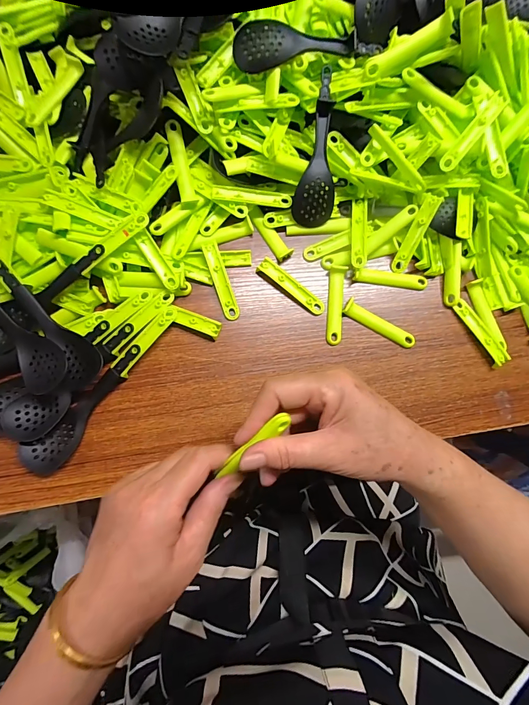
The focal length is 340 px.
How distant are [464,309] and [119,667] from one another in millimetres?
484

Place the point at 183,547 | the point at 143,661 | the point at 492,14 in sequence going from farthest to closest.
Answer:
the point at 143,661, the point at 492,14, the point at 183,547

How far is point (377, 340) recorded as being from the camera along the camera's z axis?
0.336 m

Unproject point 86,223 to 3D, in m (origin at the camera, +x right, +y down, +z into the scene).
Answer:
(-0.160, -0.116, 0.307)

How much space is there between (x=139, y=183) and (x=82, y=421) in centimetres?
22.0

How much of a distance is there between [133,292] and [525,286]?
1.247 feet

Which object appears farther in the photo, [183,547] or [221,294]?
[221,294]

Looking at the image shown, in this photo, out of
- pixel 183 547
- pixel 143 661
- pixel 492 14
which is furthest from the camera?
pixel 143 661

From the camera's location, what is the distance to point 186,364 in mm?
320

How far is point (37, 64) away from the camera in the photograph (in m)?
0.328

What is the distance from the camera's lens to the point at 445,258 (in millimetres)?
341

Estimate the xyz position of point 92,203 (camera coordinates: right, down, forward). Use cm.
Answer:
(-15.6, -13.5, 31.1)

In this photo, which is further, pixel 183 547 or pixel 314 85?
pixel 314 85

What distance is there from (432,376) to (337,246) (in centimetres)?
15.9

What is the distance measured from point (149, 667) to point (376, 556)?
0.785 ft

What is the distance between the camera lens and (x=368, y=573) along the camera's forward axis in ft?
1.102

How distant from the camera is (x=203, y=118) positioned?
0.305 m

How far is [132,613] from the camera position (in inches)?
8.09

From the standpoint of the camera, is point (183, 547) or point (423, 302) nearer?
point (183, 547)

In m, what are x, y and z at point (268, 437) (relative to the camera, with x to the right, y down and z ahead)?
(0.003, 0.059, 0.237)

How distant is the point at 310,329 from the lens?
1.092 feet

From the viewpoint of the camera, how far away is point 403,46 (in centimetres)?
28.9

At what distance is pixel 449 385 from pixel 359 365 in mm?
90
